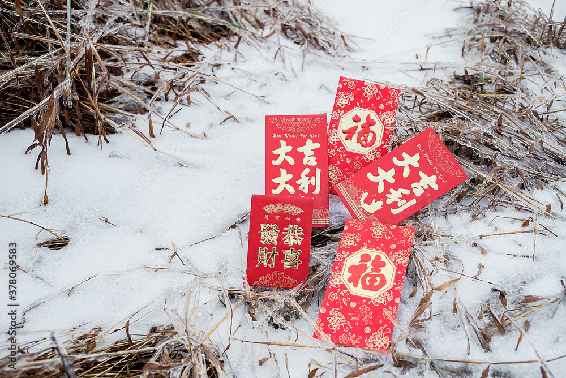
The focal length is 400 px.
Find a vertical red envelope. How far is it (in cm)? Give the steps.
Location: (402, 181)
Edges: (346, 206), (453, 157)
Size in the image = sqrt((453 - 346)^2 + (206 - 157)^2) = 118 px
Real size: about 15.6 cm
Distance from the camera = focal length * real size / size in the image = 400 * 15.6 / 118 = 52.9 cm
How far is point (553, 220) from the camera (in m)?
0.54
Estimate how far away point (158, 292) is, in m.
0.48
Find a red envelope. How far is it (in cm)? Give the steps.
Location: (365, 284)
Edges: (348, 345), (383, 224)
Size in the image = sqrt((383 - 348)^2 + (345 - 224)^2) = 126 px
Real size: about 14.9 cm
Distance from the camera = focal length * real size / size in the image = 400 * 14.9 / 126 = 47.3 cm
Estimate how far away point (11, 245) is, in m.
0.51
